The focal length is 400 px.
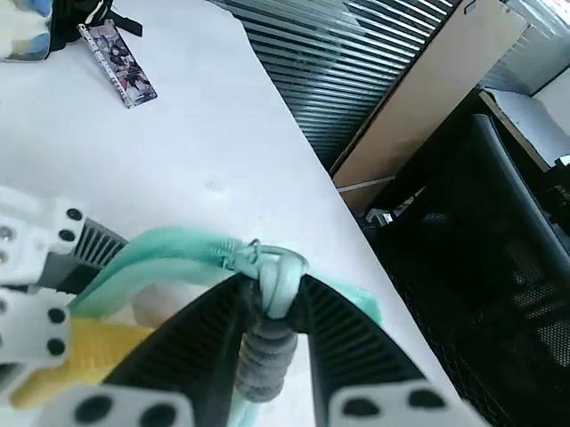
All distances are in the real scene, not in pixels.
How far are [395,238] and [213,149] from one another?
0.393 m

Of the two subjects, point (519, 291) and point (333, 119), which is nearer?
point (519, 291)

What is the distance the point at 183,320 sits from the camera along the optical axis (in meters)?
0.103

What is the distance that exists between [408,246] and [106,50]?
542 mm

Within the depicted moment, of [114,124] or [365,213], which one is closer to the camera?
[114,124]

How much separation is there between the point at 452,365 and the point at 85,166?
58.3 centimetres

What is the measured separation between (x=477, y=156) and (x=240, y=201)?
12.50 inches

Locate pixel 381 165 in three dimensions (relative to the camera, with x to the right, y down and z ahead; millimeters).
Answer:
(302, -165, 1377)

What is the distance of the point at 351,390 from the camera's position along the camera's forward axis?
82 mm

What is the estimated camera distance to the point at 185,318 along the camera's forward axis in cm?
10.4

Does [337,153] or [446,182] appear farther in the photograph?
[337,153]

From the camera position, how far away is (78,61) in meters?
0.463

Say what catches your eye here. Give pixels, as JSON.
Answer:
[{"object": "pull cord", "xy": [272, 276]}]

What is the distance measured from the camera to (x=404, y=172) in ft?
5.040

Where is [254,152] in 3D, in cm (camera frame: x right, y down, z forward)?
(-5.3, -8.3, 54.4)

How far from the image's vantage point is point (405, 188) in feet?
5.340

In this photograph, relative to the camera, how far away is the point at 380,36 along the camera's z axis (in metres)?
0.968

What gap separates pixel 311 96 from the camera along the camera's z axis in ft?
3.440
